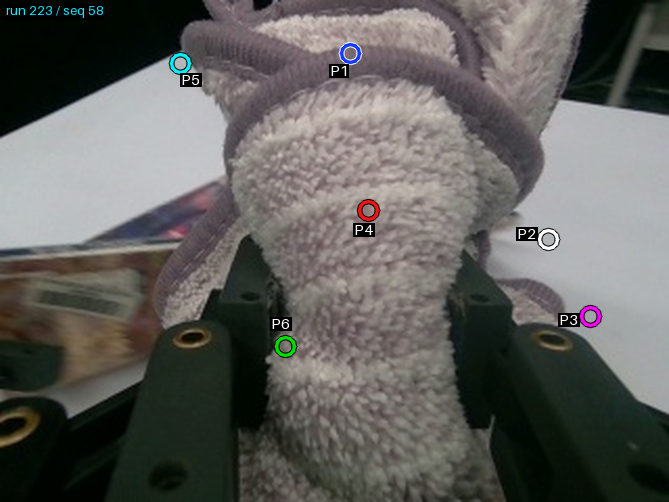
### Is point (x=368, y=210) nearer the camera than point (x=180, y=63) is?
Yep.

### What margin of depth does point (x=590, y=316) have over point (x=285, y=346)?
About 0.164 m.

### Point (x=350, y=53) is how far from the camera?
About 0.077 m.

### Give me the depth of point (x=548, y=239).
About 0.286 m.

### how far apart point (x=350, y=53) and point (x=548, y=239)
About 0.247 m.

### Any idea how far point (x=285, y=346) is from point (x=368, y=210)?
About 0.027 m.

